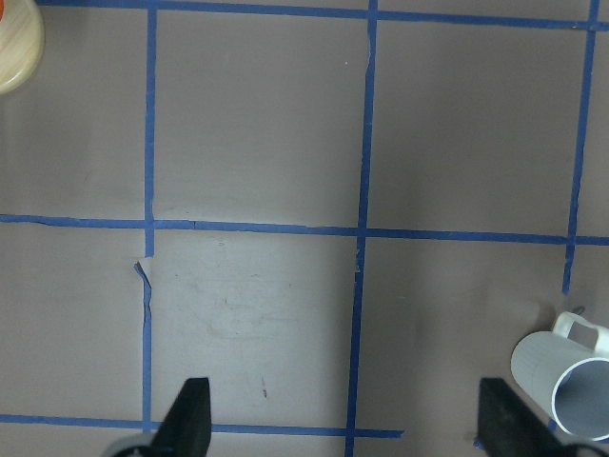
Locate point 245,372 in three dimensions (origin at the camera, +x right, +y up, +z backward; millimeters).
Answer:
(-73, -167, -519)

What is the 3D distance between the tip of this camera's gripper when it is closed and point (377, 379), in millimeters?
386

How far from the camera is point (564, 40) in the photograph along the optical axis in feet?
1.597

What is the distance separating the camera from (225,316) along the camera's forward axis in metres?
0.512

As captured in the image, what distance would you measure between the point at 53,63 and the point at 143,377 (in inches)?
14.53

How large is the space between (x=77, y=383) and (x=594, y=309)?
0.613 metres

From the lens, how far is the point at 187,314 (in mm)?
512

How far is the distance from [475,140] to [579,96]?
0.414ft

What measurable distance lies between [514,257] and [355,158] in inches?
8.51

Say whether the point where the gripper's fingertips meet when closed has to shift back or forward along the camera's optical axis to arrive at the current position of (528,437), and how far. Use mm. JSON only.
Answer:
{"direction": "back", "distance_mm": 48}

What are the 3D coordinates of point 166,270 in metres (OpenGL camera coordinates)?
(-0.162, -0.047, -0.507)

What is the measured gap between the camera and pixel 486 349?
0.519m

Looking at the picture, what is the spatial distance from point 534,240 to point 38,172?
56.9 centimetres

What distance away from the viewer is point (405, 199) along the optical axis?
1.647 feet

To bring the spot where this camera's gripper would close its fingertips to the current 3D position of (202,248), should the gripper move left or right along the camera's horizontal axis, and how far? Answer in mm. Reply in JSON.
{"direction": "left", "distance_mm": 132}

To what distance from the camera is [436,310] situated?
514mm

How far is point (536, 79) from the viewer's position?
49.1 centimetres

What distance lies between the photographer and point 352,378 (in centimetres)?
52.0

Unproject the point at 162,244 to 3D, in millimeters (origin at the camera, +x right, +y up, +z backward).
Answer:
(-165, -16, -504)

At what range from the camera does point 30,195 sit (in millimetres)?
498

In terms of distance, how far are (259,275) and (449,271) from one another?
0.720ft

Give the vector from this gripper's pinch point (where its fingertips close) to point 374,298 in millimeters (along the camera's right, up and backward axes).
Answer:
(66, -22, -352)
